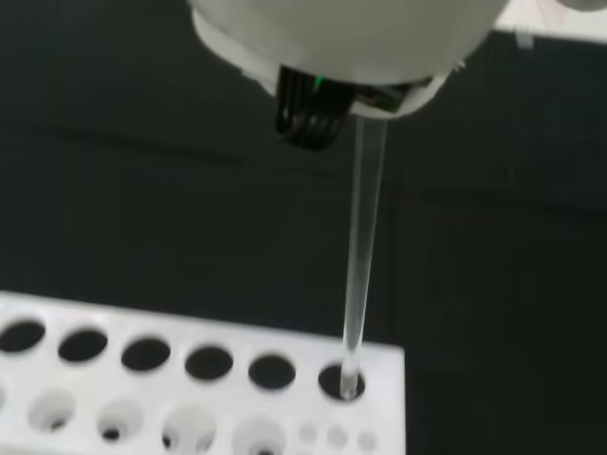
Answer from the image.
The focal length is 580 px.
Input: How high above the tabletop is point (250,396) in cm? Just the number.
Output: 9.0
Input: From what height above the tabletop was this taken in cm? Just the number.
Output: 31.7
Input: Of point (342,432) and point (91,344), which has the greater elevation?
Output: point (342,432)
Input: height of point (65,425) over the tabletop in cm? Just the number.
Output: 8.3
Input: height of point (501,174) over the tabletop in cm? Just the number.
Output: 0.0
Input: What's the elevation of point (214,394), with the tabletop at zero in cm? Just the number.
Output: 8.9
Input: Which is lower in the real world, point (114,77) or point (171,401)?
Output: point (114,77)
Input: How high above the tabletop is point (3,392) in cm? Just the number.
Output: 8.7
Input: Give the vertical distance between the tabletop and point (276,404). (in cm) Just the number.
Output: 8.9
